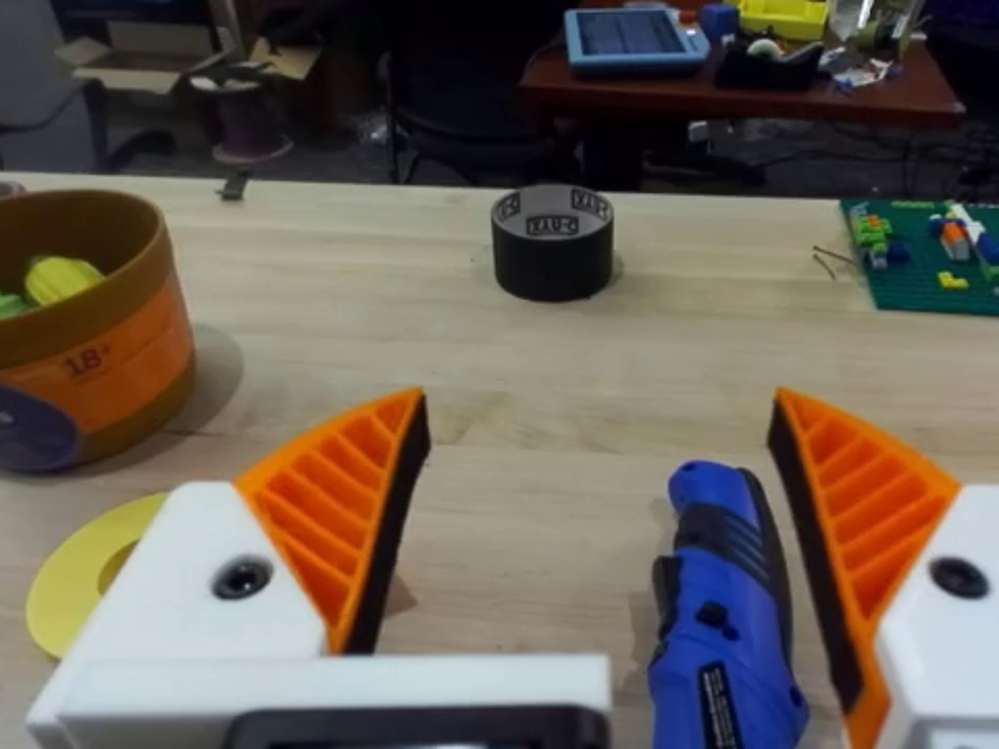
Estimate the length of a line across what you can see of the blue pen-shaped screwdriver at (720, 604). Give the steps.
Actual size ≈ 5.1 cm
Opposite edges: (656, 604), (789, 604)
Size in pixels = 789 − 656 = 133 px
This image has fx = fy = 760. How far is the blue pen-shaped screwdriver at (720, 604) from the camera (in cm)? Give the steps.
Distance = focal length × actual size ÷ size in pixels = 760 × 5.1 ÷ 133 = 29.1 cm
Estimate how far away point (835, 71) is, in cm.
123.4
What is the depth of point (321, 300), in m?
0.52
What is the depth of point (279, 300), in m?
0.51
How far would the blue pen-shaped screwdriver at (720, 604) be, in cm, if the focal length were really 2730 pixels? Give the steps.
Distance = focal length × actual size ÷ size in pixels = 2730 × 5.1 ÷ 133 = 104.7 cm
